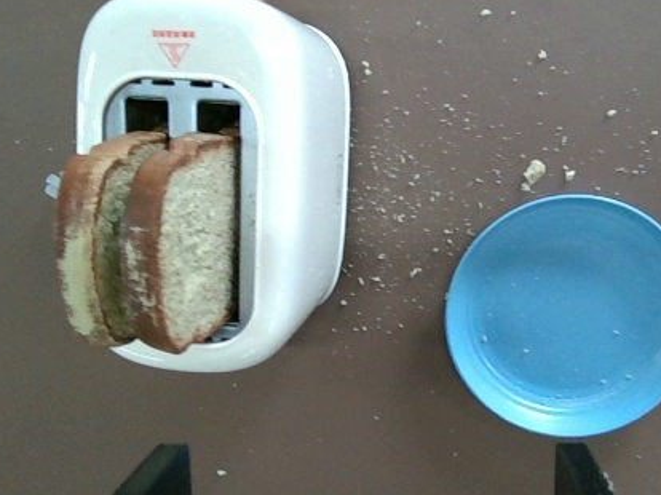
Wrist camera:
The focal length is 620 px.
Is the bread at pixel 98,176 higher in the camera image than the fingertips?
Yes.

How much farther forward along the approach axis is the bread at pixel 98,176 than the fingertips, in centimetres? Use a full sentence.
The remaining forward travel before the fingers are even with the bread at pixel 98,176 is 12.4 cm.

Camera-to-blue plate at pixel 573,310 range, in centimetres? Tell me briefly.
The scene depth at the blue plate is 50.2 cm.

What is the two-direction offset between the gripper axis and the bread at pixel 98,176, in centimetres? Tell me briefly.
Move the gripper 13.4 cm left and 7.3 cm up.

